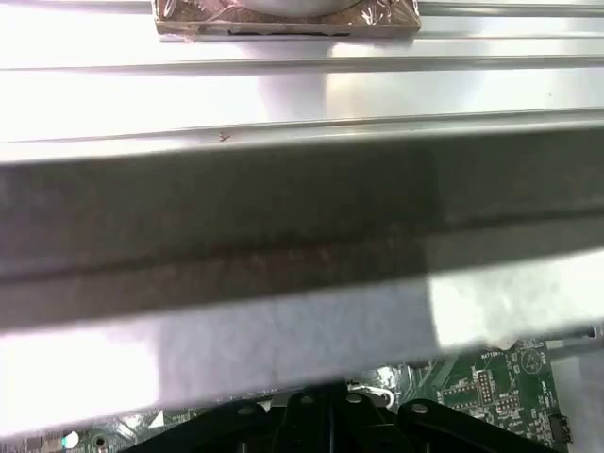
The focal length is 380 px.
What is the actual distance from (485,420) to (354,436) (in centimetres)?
13.3

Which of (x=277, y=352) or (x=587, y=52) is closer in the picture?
(x=277, y=352)

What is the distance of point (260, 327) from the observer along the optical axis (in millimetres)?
141

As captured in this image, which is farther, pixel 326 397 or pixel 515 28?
pixel 515 28

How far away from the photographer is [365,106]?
0.229 meters

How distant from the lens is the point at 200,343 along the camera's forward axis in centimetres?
13.6

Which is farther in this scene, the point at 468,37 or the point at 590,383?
the point at 468,37

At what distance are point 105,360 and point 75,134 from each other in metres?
0.127

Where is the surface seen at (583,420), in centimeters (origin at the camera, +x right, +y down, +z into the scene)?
(16.2, 10.8, 21.1)

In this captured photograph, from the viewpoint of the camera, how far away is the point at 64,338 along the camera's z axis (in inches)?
5.13

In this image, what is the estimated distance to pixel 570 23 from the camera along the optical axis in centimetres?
26.5

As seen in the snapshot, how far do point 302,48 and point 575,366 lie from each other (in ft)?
0.811

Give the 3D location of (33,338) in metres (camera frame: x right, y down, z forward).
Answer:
(-0.093, 0.037, 0.129)

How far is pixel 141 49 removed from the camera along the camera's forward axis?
20.7cm

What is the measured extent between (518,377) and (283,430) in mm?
158

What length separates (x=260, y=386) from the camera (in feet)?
0.442

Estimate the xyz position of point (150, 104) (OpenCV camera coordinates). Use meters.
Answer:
(-0.082, -0.070, 0.205)

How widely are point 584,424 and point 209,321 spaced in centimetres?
22.2

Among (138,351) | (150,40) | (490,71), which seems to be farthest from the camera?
(490,71)

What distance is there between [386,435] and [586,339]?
199 mm

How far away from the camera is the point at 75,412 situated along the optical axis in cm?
12.4

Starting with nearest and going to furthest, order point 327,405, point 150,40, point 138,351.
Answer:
point 327,405, point 138,351, point 150,40

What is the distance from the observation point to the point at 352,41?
0.232 m
